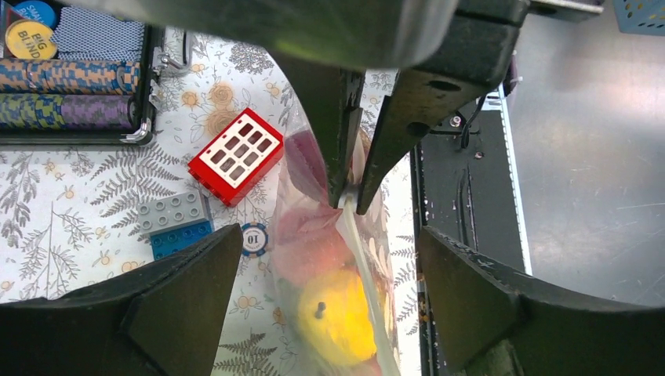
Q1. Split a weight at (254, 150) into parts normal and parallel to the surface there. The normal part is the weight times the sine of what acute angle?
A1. 88 degrees

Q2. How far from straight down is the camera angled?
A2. 16 degrees

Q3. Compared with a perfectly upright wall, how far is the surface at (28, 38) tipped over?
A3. 74 degrees

